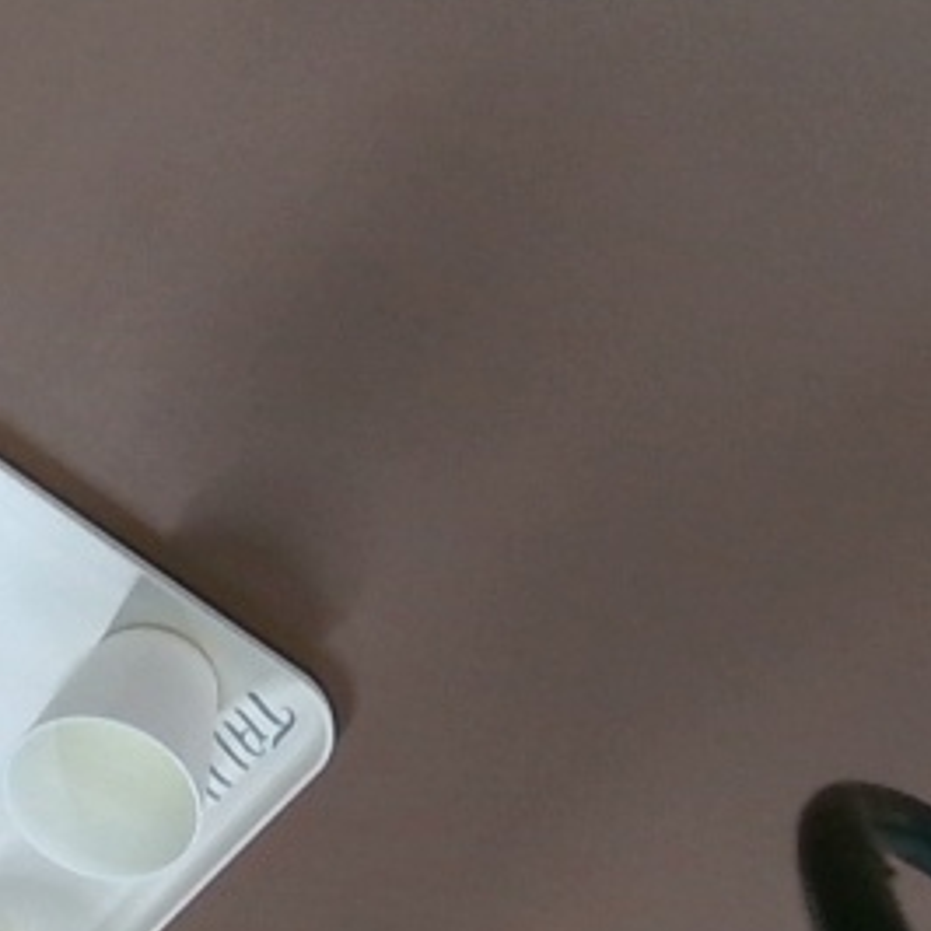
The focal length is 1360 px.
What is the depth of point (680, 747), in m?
0.558
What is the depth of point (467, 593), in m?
0.537
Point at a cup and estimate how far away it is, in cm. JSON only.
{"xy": [106, 775], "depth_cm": 50.3}
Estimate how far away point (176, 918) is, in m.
0.642
